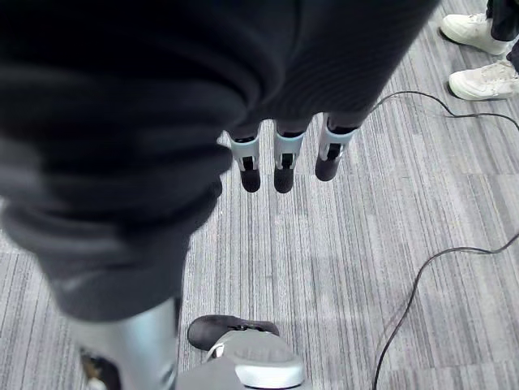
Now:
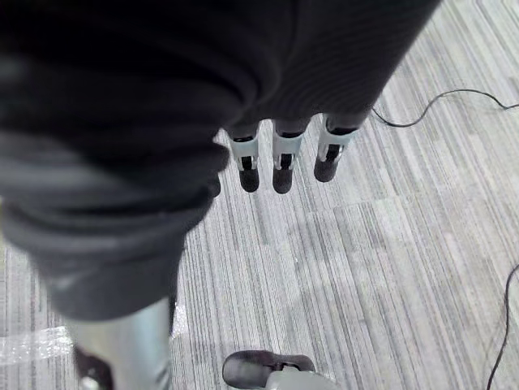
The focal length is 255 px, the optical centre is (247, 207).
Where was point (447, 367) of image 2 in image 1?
[342, 335]
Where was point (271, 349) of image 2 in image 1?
hidden
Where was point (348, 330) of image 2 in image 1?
[253, 283]
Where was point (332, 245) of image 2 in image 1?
[258, 205]
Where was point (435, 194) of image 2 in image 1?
[367, 178]
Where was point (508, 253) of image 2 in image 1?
[427, 243]
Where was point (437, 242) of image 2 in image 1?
[359, 220]
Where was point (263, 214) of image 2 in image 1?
hidden
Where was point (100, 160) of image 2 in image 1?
on the gripper
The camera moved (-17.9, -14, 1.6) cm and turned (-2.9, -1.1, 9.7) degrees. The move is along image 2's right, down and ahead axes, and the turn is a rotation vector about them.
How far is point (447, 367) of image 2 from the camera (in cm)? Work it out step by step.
In image 1: (342, 335)
Lens distortion: small
Corrected for the turn = (342, 335) rotated by (2.9, 1.1, -9.7) degrees = (364, 302)
Parallax in x = 364 − 447 = -83 px
Pixels from centre = 364 − 247 = 117 px
Depth = (focal length × move right − pixels from centre × move ahead) ÷ parallax = (255 × (-17.9) − 117 × 1.6) ÷ (-83) = (-4564.5 − 187.2) ÷ (-83) = -4751.7 ÷ (-83) = 57.2 cm
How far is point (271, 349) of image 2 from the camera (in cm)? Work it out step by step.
In image 1: hidden, so can't triangulate
Estimated depth ≈ 57.3 cm
